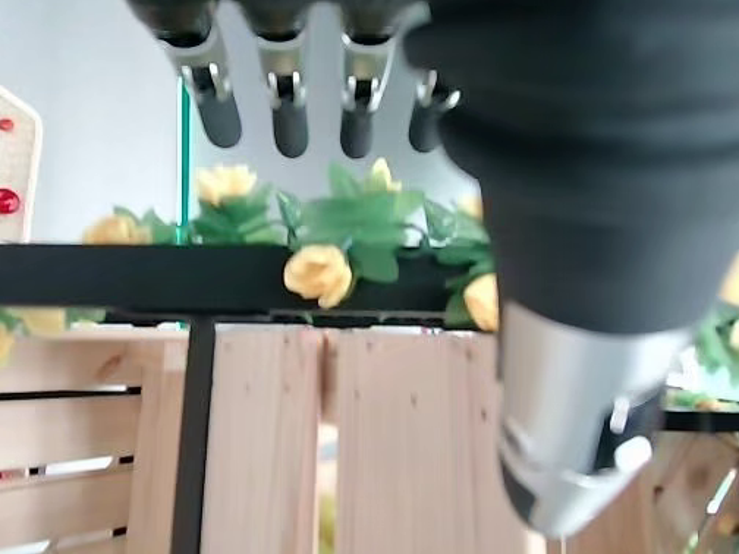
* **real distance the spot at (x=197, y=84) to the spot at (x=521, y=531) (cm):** 17.7
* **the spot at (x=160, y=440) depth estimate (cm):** 43.3
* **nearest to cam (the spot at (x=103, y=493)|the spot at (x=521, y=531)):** spot at (x=521, y=531)
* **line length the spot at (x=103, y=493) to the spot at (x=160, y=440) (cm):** 6.6
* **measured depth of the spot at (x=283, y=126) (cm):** 18.4
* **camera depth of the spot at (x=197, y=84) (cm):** 14.7
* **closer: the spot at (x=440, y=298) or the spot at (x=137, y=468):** spot at (x=440, y=298)
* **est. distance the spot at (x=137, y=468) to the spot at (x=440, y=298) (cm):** 38.4
